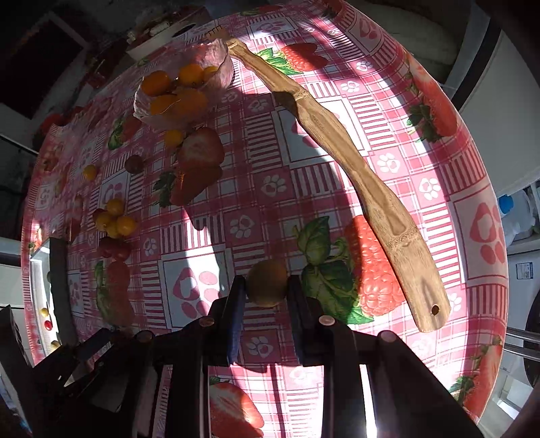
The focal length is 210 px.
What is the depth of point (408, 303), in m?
0.116
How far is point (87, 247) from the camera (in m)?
0.212
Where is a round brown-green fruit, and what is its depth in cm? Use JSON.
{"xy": [267, 277], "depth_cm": 11.1}
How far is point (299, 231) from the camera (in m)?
0.150
